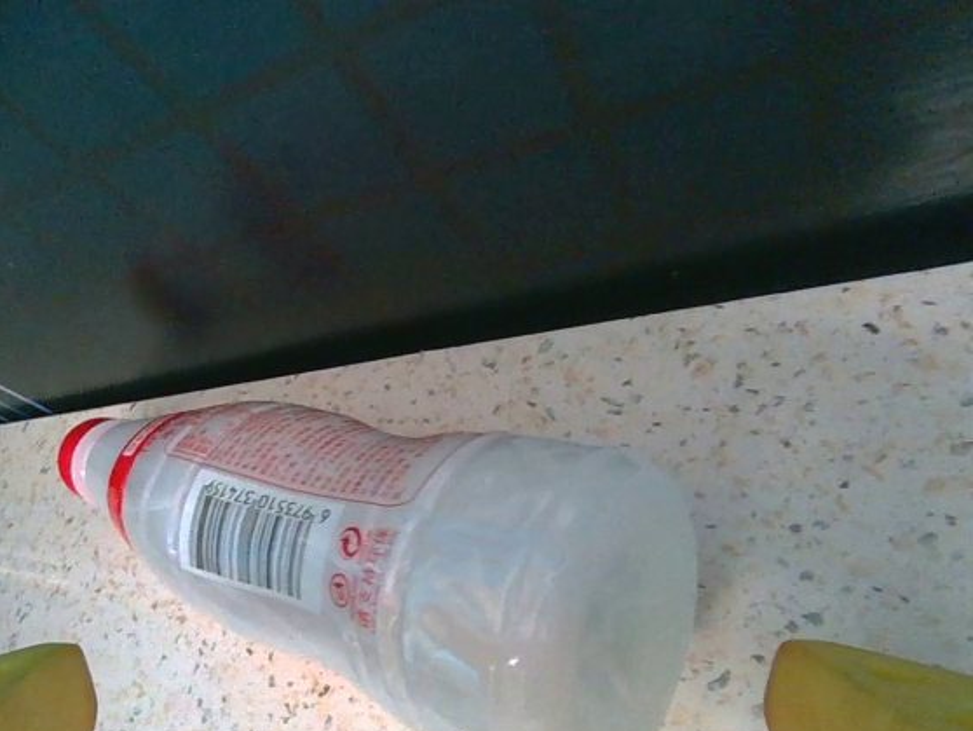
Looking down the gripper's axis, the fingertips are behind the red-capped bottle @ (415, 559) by 1.5 cm.
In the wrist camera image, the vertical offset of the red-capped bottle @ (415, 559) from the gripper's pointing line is 0.9 cm up.
